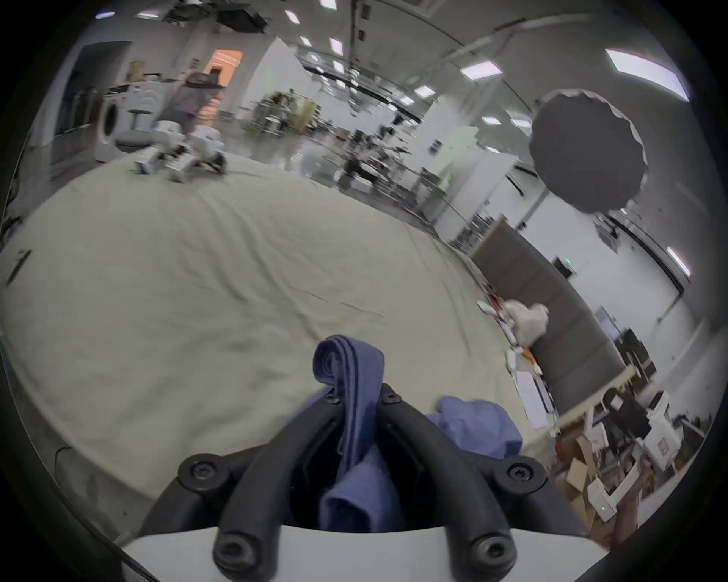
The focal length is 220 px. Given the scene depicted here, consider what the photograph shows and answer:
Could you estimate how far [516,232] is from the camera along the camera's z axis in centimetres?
102.9

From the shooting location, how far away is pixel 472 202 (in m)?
2.698

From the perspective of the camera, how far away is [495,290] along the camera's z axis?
3.385 ft

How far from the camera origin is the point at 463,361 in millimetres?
487

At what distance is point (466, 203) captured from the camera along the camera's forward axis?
282.7 centimetres

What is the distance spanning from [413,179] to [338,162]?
71.97 inches

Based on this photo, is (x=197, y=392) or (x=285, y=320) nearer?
(x=197, y=392)

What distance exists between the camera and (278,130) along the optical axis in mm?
4181

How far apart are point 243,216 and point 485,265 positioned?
1.280 meters

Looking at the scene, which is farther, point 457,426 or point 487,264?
point 487,264

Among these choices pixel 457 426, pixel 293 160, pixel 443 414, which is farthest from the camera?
pixel 293 160

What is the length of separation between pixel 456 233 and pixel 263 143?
3.843m

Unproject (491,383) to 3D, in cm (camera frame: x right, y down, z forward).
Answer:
(34.3, 24.8, 48.1)

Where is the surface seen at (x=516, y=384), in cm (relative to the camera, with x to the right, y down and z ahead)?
(48.8, 30.0, 53.5)

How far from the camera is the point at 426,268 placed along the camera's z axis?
2.633 feet

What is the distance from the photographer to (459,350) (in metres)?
0.515

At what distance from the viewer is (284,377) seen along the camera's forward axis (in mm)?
261

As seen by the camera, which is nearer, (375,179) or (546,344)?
(546,344)

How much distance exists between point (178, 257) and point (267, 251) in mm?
188

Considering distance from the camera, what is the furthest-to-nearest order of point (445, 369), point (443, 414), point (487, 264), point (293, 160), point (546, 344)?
point (293, 160), point (487, 264), point (546, 344), point (445, 369), point (443, 414)

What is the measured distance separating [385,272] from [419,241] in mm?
506

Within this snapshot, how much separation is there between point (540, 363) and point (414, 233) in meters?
0.897

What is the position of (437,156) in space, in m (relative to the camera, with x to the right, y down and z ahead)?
(1.487, -2.750, 3.664)
